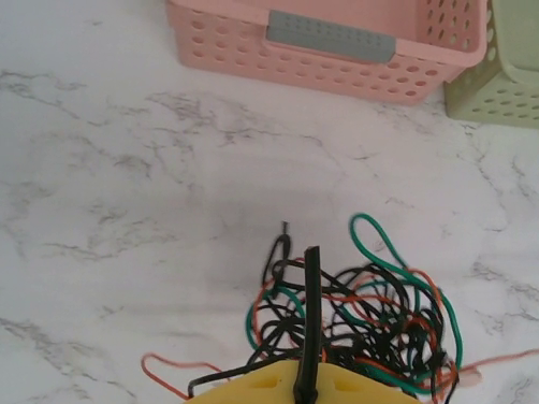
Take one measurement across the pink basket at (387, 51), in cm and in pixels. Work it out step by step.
Physical size: about 20.7 cm
Opposite edges: (178, 52), (484, 52)
Size in pixels = 484 - 178 = 306 px
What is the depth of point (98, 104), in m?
0.291
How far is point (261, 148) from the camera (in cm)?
31.3
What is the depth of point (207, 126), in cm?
30.7
